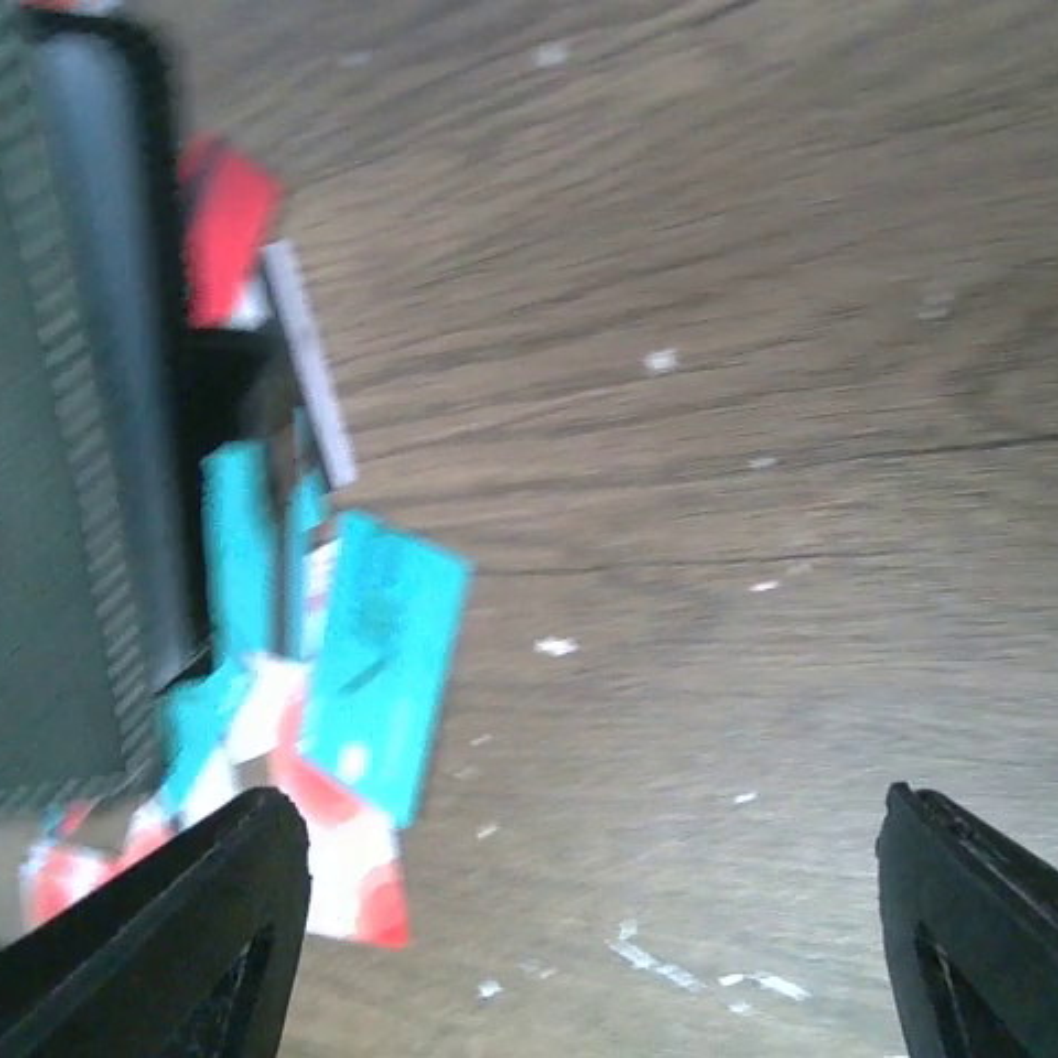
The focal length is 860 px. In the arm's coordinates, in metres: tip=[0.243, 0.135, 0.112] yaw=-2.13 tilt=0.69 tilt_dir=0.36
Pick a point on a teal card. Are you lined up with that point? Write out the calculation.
Teal card: at (400, 585)
Where the gripper would land if lowered vertically: (863, 675)
Gap right in the picture ≈ -0.136 m
Gap up in the picture ≈ 0.012 m
Picture right, in the arm's axes = (cos(yaw), sin(yaw)) = (cos(-2.13), sin(-2.13)) = (-0.531, -0.848)
Picture up, in the arm's axes = (-sin(yaw), cos(yaw)) = (0.848, -0.531)
Move = gap right · picture right + gap up · picture up = -0.136 · (-0.531, -0.848) + 0.012 · (0.848, -0.531) = (0.082, 0.109) m
Target = tip + move = (0.243, 0.135) + (0.082, 0.109) = (0.325, 0.244) m
Length of the move = √(0.082² + 0.109²) = 0.136 m
Lined up (within 0.02 m)? 0.136 ≥ 0.02, so no
